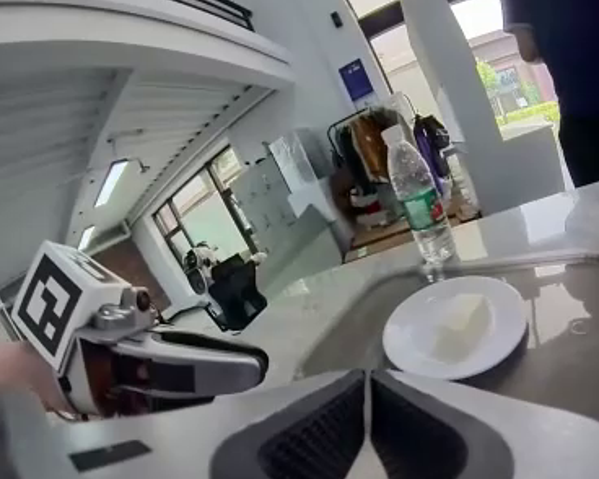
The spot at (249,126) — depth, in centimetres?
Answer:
About 356.9 centimetres
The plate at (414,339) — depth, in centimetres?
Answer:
About 23.5 centimetres
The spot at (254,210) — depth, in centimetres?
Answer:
About 355.1 centimetres
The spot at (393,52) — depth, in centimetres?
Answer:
About 262.0 centimetres
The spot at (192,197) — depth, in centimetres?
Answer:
About 492.2 centimetres
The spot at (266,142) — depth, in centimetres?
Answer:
About 344.2 centimetres
